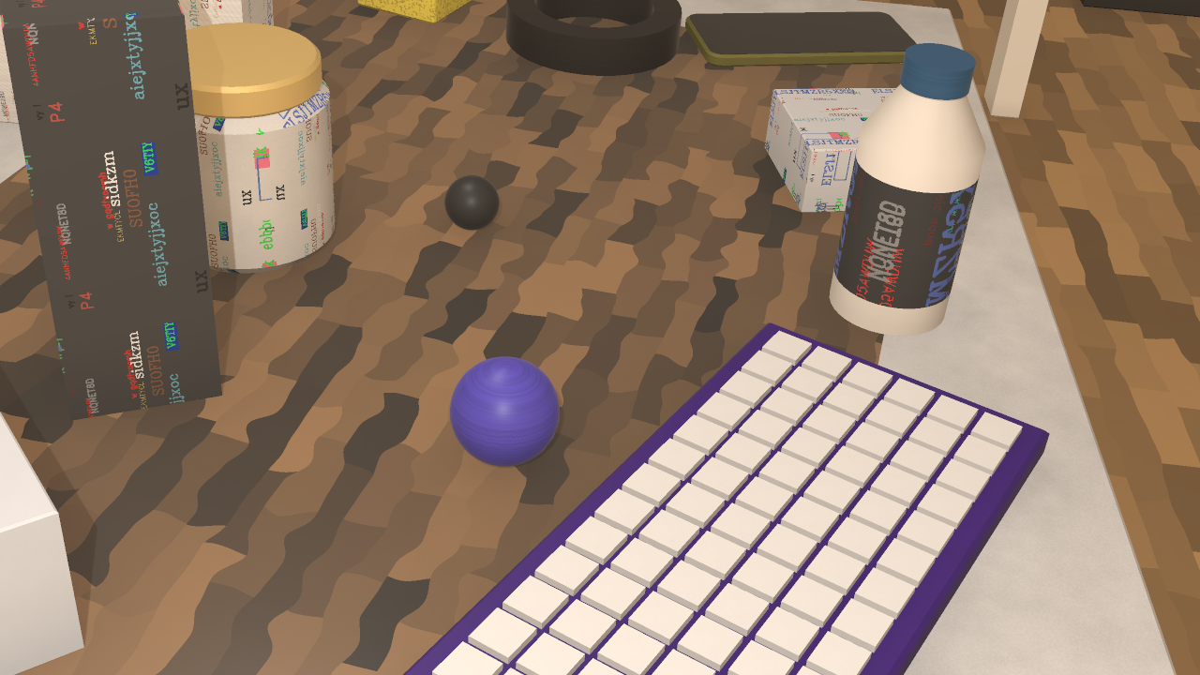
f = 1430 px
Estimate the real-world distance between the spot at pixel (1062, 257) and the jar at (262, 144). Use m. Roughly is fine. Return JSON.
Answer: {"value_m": 2.15}
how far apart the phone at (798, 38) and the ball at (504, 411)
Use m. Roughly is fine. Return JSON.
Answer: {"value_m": 0.48}
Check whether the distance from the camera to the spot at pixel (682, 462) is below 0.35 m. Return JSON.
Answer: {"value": false}
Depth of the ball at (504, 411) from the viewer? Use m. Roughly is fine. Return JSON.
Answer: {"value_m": 0.54}
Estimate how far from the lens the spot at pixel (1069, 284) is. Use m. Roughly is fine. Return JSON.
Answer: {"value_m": 2.47}
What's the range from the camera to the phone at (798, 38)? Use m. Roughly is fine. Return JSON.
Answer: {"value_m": 0.93}
